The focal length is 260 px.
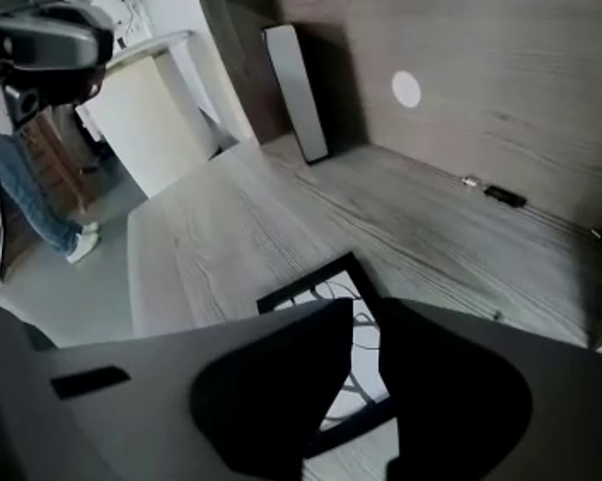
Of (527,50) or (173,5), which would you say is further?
(173,5)

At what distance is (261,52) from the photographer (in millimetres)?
435

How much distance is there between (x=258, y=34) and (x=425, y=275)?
0.51 m

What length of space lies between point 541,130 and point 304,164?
0.37m

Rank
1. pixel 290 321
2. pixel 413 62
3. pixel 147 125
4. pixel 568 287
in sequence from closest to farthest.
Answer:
pixel 290 321, pixel 568 287, pixel 413 62, pixel 147 125

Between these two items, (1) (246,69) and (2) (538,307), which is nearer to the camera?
(2) (538,307)

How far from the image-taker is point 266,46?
0.948 feet

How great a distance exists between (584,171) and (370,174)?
0.28 metres

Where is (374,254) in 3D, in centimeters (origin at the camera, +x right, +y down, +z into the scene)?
(8.0, 1.8, 28.2)

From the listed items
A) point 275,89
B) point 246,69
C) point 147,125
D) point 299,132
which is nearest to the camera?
point 299,132

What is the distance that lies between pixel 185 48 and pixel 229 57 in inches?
59.56

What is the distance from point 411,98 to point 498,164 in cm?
14.3

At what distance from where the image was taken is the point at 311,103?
1.183ft

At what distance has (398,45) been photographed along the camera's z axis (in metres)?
0.23

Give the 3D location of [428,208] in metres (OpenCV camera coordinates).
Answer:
(0.156, -0.035, 0.289)

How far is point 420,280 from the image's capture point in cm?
24.2

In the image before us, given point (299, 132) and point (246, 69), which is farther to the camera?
point (246, 69)

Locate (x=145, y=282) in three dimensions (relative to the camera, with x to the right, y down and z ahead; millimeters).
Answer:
(-238, 70, 398)

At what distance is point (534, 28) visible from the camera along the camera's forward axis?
0.337 feet

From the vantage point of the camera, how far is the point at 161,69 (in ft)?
3.89

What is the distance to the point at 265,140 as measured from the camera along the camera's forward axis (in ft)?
1.83

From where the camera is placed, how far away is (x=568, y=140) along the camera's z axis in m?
0.14

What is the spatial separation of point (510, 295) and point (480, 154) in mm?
169
